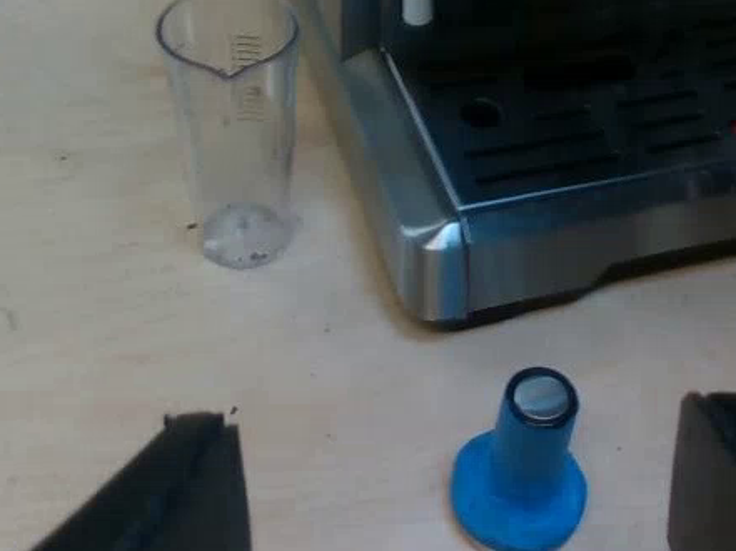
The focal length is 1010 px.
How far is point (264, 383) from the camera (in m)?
0.41
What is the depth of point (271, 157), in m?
0.41
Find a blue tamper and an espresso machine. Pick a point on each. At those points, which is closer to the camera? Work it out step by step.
Blue tamper: pixel (519, 473), depth ≈ 34.5 cm
Espresso machine: pixel (635, 176), depth ≈ 42.7 cm
Compare the depths: 34.5 < 42.7
Closer to the camera: blue tamper
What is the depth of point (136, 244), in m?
0.46
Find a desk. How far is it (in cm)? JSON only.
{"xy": [34, 329], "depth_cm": 42.1}
